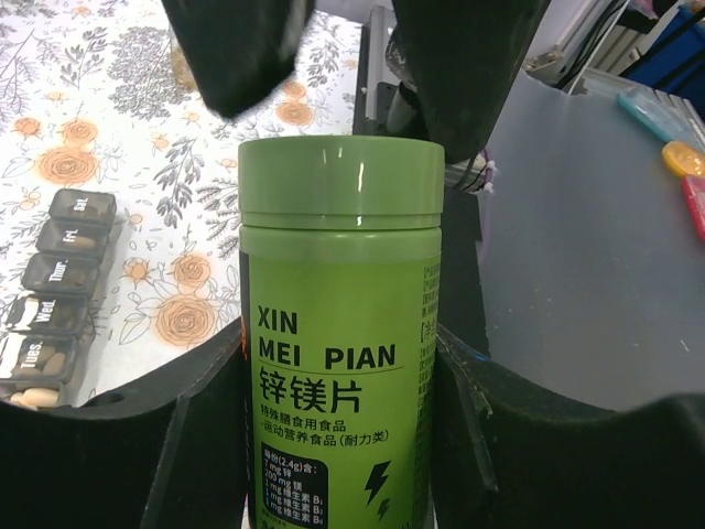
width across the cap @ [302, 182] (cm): 1.8
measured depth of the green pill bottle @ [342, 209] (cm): 8.4
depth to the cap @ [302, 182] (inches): 3.3
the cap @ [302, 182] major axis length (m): 0.045
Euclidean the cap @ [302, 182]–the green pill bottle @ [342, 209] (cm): 0.9
